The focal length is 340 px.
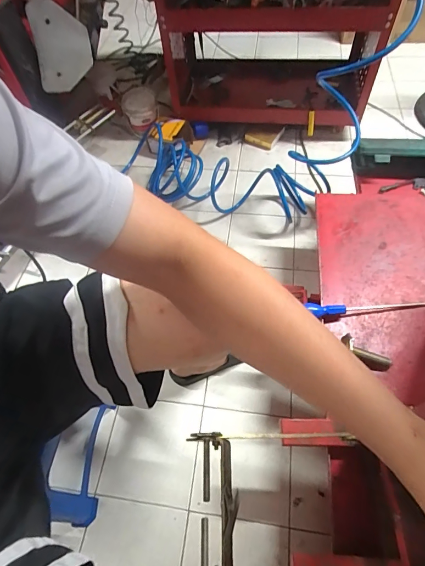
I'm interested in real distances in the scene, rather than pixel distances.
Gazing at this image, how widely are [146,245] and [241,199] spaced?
863 millimetres

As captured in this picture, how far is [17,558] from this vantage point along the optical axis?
347 millimetres

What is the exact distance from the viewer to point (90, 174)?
0.771 feet

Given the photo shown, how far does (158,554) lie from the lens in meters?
0.65

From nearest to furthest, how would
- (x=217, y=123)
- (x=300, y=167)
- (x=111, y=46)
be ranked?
(x=300, y=167) < (x=217, y=123) < (x=111, y=46)

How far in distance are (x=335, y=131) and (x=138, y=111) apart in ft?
2.25

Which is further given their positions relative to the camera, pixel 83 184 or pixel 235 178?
pixel 235 178

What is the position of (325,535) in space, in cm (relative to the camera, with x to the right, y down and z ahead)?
(21.7, 48.3, 65.4)

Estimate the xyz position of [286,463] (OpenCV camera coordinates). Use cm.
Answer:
(15.5, 37.5, 70.7)

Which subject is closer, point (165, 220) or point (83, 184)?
point (83, 184)

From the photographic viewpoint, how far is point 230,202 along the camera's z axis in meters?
1.10

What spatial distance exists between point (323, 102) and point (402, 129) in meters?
0.31

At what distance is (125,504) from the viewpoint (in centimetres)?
69.5

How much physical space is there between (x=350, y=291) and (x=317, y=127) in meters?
0.73

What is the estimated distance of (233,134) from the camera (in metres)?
1.21

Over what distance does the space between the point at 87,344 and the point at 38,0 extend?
1.05 m

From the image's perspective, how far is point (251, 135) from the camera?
117.2 cm

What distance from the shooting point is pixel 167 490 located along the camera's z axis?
0.70m

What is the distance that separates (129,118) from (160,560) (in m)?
1.24

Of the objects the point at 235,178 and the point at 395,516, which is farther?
the point at 235,178

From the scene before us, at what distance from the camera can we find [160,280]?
294 millimetres

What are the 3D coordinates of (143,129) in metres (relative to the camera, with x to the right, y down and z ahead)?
(-0.244, -0.547, 1.176)

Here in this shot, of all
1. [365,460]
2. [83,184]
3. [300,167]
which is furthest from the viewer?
[300,167]
